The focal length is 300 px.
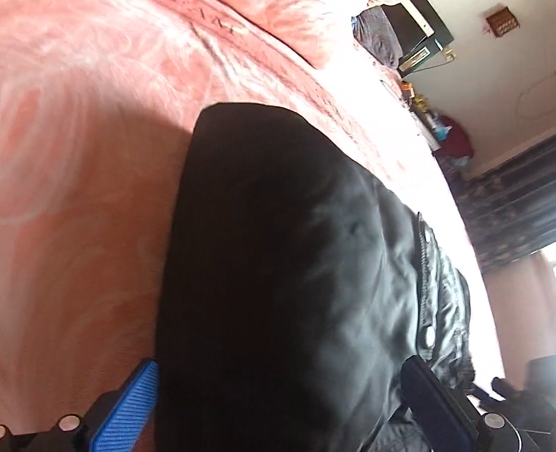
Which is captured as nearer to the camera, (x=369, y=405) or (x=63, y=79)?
(x=369, y=405)

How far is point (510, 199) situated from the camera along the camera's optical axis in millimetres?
2159

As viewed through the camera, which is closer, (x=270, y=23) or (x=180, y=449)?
(x=180, y=449)

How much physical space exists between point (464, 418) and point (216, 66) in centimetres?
37.8

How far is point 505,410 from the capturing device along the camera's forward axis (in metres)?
0.253

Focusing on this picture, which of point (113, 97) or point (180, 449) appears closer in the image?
point (180, 449)

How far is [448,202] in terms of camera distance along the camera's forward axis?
933 mm

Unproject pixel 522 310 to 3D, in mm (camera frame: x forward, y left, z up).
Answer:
(1777, -2013, -597)

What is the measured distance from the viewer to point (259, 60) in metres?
0.398

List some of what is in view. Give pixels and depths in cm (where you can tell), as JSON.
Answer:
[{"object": "black pants", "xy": [281, 312], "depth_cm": 11.9}, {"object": "pink bed", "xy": [13, 184]}]

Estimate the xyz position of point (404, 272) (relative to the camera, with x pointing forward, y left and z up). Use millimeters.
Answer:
(186, -85, -29)

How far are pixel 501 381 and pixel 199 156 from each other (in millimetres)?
365

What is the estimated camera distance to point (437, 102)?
1.982 metres

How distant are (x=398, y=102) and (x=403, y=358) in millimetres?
1338

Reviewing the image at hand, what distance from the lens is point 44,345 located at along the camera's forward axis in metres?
0.101

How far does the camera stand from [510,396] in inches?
8.43

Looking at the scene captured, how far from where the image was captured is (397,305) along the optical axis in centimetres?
16.7

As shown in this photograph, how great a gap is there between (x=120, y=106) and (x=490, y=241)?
2.863 m
